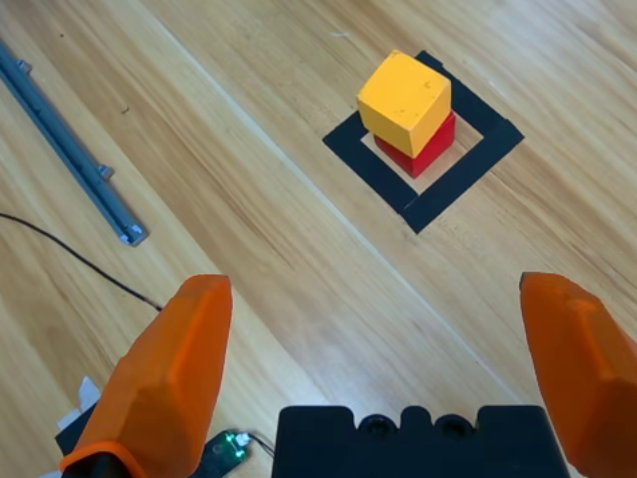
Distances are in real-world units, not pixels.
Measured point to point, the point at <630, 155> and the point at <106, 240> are 38.1 centimeters apart.
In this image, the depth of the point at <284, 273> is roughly 37.1 centimeters.
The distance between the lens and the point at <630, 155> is 34.0 centimeters.
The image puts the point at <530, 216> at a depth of 34.4 centimeters.
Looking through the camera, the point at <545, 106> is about 36.2 centimeters away.
